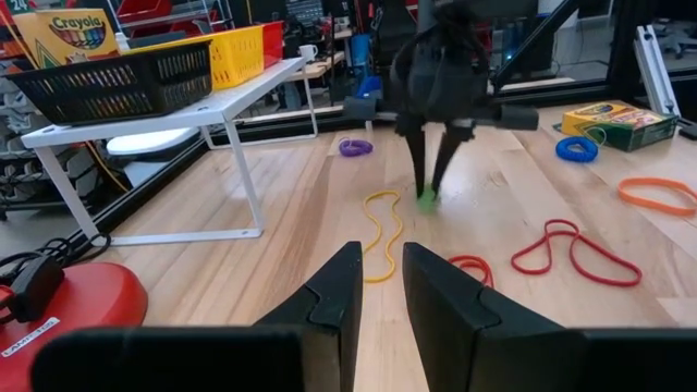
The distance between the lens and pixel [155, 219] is 44.8 centimetres.
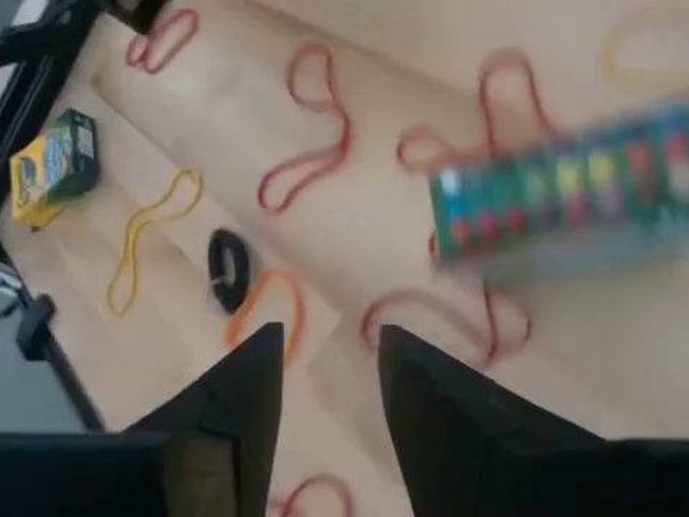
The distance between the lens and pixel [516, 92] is 24.8 centimetres.
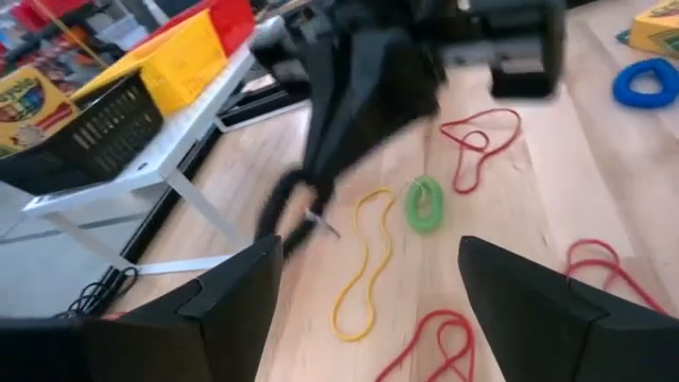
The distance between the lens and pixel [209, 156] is 59.7 centimetres.
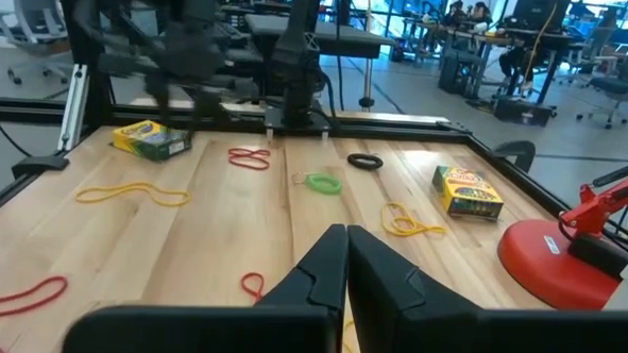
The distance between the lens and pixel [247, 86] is 44.6 centimetres.
